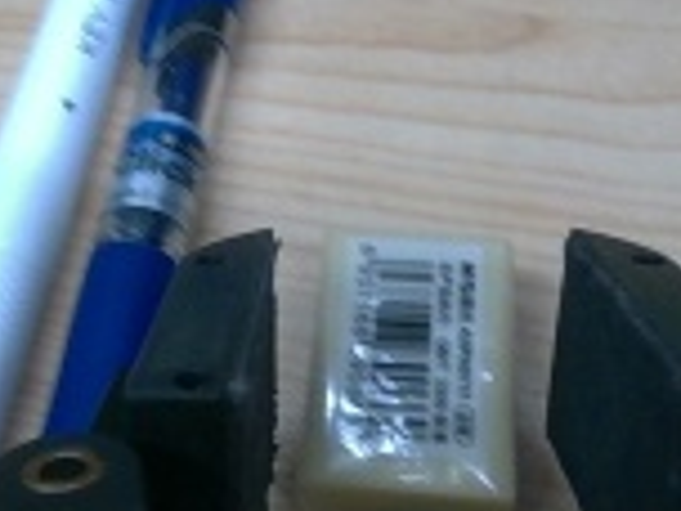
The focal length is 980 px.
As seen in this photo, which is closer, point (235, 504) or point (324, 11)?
point (235, 504)

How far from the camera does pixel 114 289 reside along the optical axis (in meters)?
0.116

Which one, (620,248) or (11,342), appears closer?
(620,248)

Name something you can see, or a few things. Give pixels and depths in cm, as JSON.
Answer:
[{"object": "blue pen", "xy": [172, 118], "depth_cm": 13.0}, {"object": "white pen", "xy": [60, 91], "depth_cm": 13.2}, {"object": "eraser", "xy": [414, 378], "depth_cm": 10.6}]

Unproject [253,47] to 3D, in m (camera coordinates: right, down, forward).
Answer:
(-0.014, -0.032, 0.151)

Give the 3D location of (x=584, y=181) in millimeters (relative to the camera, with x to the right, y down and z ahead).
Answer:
(34, -10, 136)

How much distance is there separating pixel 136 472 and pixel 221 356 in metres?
0.012

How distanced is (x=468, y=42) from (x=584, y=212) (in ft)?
0.115

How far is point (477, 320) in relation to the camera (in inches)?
4.31

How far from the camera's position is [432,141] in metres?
0.140

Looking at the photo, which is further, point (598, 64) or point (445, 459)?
point (598, 64)

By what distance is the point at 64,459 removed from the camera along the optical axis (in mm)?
70

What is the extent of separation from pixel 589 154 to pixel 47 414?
8.1 centimetres

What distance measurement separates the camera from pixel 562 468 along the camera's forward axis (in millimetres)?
113

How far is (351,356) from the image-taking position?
10.8 cm

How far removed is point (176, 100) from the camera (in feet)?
0.440

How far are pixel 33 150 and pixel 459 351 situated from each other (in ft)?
0.202

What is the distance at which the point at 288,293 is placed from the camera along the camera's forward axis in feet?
0.418
